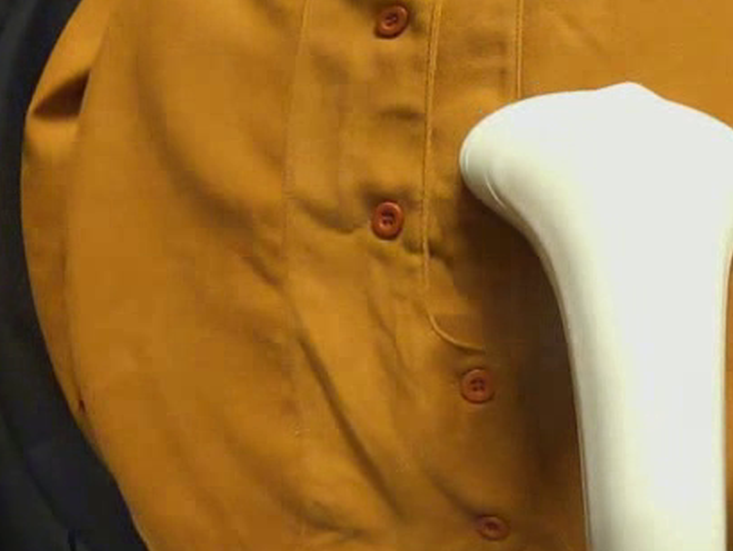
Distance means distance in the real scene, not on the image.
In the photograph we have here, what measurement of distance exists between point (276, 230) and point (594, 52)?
0.492 ft

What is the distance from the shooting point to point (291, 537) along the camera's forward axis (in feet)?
0.885

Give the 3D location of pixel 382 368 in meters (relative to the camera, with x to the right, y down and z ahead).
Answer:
(0.006, 0.044, 0.246)

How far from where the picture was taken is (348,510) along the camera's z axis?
0.853 feet

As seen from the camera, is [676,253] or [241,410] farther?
[241,410]

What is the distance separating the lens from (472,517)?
0.236 m

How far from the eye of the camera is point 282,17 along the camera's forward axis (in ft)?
0.802

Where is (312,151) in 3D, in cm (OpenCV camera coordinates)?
(-2.7, -5.8, 24.5)

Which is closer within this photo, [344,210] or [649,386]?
[649,386]

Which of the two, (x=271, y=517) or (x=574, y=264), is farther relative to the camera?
(x=271, y=517)

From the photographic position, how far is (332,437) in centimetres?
26.2

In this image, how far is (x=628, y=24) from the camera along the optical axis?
7.59 inches

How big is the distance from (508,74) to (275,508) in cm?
24.1

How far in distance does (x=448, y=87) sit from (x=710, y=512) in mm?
191

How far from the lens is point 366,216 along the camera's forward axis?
240mm

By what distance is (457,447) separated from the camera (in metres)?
0.234

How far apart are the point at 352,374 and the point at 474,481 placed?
7.4cm
